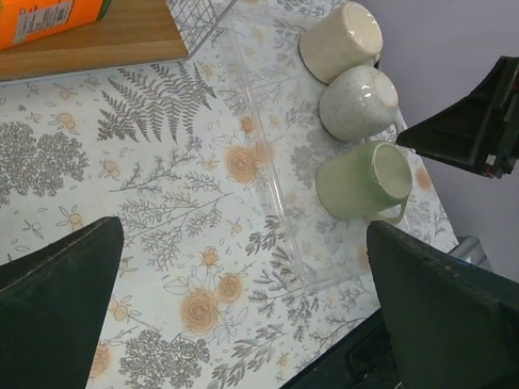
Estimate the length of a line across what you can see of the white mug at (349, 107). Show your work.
Physical size: about 10.4 cm
Opposite edges: (322, 122), (393, 86)
Size in pixels = sqrt((393 - 322)^2 + (122 - 86)^2) = 80 px
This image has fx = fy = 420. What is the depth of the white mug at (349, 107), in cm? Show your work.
Distance = focal length * physical size / size in pixels = 420 * 10.4 / 80 = 54.6 cm
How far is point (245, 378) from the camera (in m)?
0.41
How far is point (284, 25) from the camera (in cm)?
61.1
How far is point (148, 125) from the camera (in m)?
0.43
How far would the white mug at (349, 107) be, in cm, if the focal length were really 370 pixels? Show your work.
Distance = focal length * physical size / size in pixels = 370 * 10.4 / 80 = 48.1 cm
